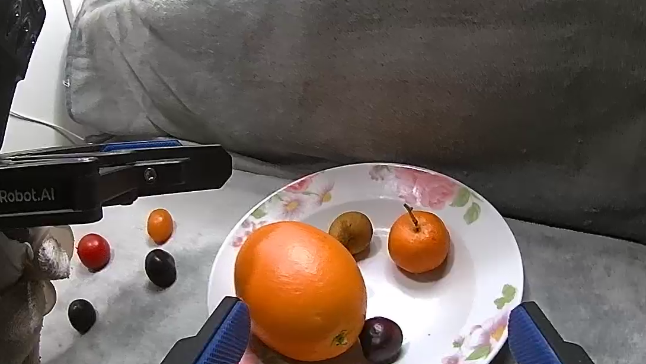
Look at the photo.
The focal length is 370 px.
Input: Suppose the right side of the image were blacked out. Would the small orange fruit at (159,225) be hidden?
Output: no
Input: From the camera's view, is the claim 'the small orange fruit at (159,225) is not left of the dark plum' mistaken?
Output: yes
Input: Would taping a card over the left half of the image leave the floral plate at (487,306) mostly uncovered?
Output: yes
